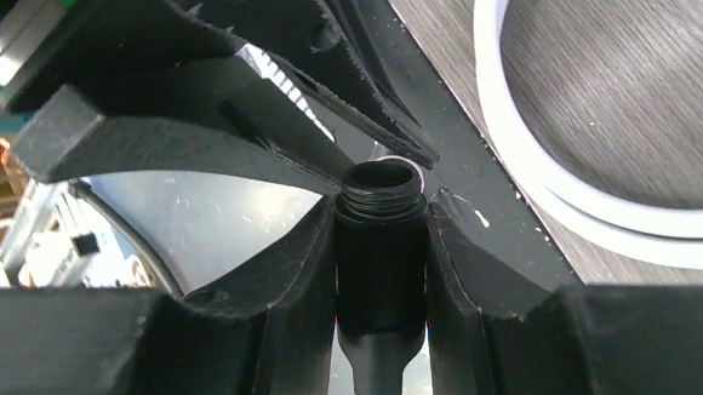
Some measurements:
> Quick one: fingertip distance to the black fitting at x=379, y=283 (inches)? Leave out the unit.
1.3
